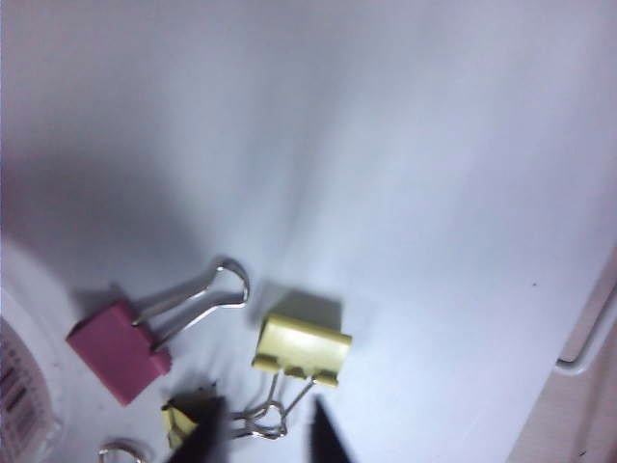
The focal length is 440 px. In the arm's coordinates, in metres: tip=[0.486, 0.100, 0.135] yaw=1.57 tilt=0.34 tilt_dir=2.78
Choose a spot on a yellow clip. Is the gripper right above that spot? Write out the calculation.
Yellow clip: pixel (302, 349)
Going straight down, the gripper lands at: (271, 336)
Gap right in the picture ≈ 0.008 m
Gap up in the picture ≈ -0.004 m
Picture right, in the arm's axes = (cos(yaw), sin(yaw)) = (cos(1.57), sin(1.57)) = (0.001, 1.000)
Picture up, in the arm's axes = (-sin(yaw), cos(yaw)) = (-1.000, 0.001)
Move = gap right × picture right + gap up × picture up = 0.008 × (0.001, 1.000) + (-0.004) × (-1.000, 0.001) = (0.004, 0.008) m
New position = tip + move = (0.486, 0.100) + (0.004, 0.008) = (0.490, 0.108) m
Length of the move = √(0.004² + 0.008²) = 0.009 m
Lined up (within 0.02 m)? 0.009 < 0.02, so yes
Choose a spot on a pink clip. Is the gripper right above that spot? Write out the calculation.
Pink clip: pixel (120, 351)
Going straight down, the gripper lands at: (271, 336)
Gap right in the picture ≈ -0.043 m
Gap up in the picture ≈ -0.004 m
Picture right, in the arm's axes = (cos(yaw), sin(yaw)) = (cos(1.57), sin(1.57)) = (0.001, 1.000)
Picture up, in the arm's axes = (-sin(yaw), cos(yaw)) = (-1.000, 0.001)
Move = gap right × picture right + gap up × picture up = -0.043 × (0.001, 1.000) + (-0.004) × (-1.000, 0.001) = (0.004, -0.043) m
New position = tip + move = (0.486, 0.100) + (0.004, -0.043) = (0.490, 0.057) m
Length of the move = √(0.004² + (-0.043)²) = 0.043 m
Lined up (within 0.02 m)? 0.043 ≥ 0.02, so no
